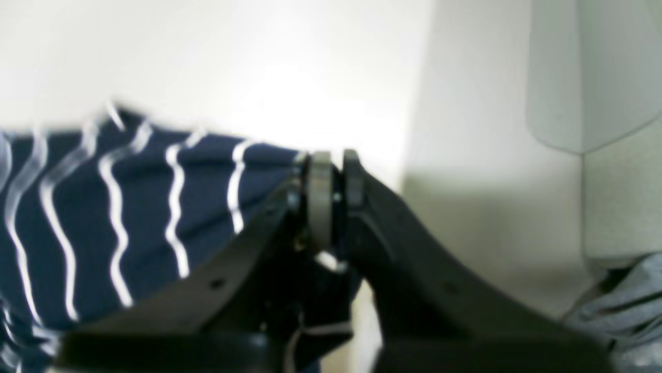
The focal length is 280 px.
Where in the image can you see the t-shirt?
(130,207)

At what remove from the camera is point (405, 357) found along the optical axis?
3.8 cm

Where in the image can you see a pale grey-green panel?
[610,77]

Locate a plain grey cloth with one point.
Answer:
[615,305]

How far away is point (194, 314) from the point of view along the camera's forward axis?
0.164 ft

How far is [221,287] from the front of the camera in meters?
0.057
